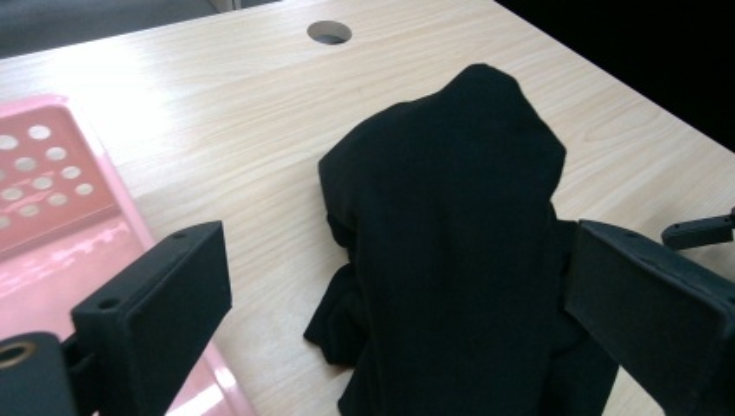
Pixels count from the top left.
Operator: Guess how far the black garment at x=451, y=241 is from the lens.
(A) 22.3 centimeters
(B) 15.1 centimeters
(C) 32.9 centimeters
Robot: (B)
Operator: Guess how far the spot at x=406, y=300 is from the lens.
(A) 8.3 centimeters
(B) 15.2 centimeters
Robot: (B)
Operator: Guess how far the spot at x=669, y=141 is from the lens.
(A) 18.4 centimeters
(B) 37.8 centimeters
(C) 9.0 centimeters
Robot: (B)
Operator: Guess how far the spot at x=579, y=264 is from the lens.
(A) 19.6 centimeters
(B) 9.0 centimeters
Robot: (B)
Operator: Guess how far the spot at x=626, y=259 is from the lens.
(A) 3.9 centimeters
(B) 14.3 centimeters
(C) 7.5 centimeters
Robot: (C)
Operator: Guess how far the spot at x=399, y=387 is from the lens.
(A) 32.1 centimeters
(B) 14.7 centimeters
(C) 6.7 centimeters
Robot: (B)
